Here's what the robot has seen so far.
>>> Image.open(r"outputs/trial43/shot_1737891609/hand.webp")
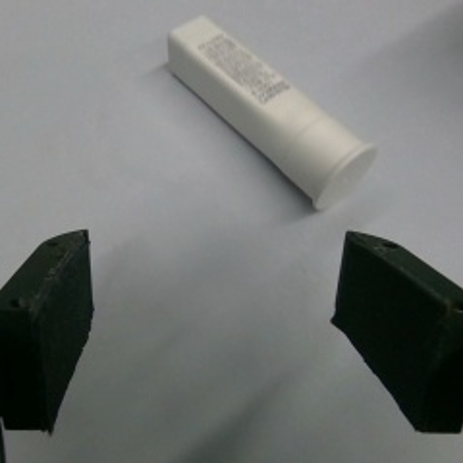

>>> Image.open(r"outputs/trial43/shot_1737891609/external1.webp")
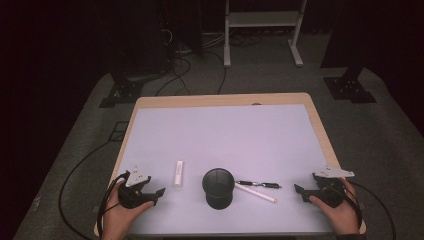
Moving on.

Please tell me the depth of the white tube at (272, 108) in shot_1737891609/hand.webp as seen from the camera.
~5.6 inches
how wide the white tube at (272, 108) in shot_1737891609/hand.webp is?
~0.9 inches
